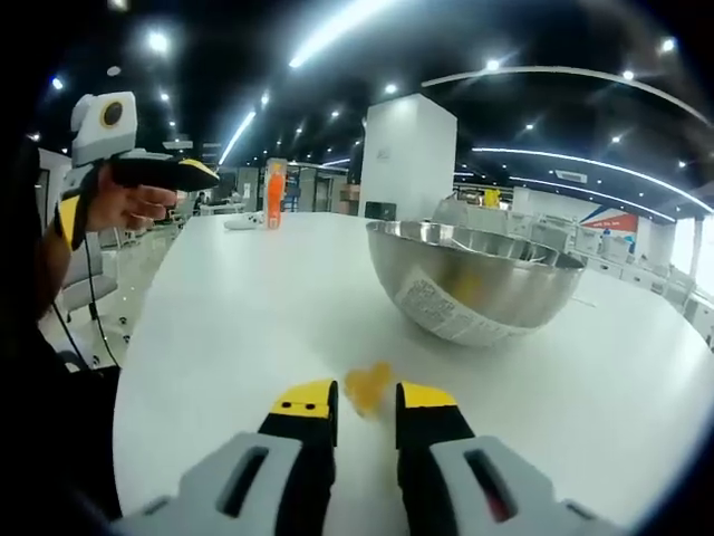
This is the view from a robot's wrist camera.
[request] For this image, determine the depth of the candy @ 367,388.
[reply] Roughly 0.14 m.
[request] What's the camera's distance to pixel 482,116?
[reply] Roughly 3.18 m.
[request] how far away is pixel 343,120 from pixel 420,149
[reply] Roughly 2.30 m.
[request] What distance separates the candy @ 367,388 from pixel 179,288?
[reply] Roughly 0.28 m.
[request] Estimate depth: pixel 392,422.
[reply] Roughly 0.12 m.
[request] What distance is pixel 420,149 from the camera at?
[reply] Roughly 2.89 m.
